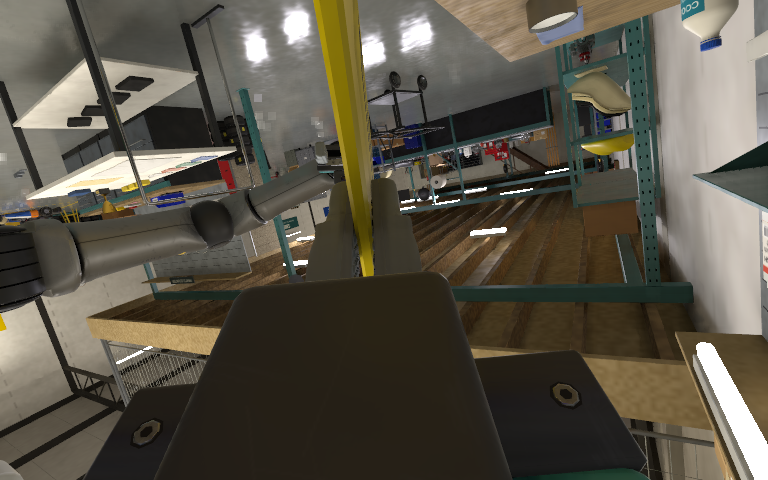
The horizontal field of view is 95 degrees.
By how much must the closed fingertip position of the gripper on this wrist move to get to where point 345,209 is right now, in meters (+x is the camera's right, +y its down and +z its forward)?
(-0.006, 0.009, -0.029)

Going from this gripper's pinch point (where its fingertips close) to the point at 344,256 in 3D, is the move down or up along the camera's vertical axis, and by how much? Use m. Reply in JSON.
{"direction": "down", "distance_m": 0.026}

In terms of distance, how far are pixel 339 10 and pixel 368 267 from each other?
91 millimetres

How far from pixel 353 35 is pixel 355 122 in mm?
42

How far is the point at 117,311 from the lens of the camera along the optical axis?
18.540 feet

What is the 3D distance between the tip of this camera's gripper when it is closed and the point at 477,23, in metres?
0.969

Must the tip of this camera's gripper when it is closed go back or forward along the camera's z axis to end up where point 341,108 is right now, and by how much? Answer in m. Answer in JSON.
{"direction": "back", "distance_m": 0.079}

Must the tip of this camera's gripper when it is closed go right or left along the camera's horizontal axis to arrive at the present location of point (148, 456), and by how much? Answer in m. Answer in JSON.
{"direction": "left", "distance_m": 0.027}

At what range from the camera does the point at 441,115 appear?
9121mm

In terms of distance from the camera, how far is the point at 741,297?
1.436 metres

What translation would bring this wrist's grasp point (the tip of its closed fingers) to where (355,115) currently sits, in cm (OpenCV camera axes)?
(0.2, -1.1, -7.7)

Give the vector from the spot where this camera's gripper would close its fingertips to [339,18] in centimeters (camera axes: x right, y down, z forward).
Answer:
(0.0, -2.5, -9.5)

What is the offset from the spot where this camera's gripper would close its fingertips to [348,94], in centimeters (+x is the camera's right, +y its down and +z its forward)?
(0.0, -1.4, -8.2)

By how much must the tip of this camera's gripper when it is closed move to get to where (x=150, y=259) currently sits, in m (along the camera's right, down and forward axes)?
(-0.355, 0.051, 0.382)

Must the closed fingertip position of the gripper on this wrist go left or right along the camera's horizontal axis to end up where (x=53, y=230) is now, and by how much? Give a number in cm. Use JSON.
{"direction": "left", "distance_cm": 40.7}

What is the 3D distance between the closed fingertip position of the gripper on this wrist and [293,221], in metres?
24.113

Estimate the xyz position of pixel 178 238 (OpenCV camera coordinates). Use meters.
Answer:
(-0.332, -0.002, 0.570)

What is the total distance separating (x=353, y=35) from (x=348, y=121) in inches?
1.66

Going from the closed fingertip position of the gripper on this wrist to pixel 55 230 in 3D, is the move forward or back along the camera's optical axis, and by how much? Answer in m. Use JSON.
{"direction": "forward", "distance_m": 0.277}

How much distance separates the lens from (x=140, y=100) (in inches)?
100.26
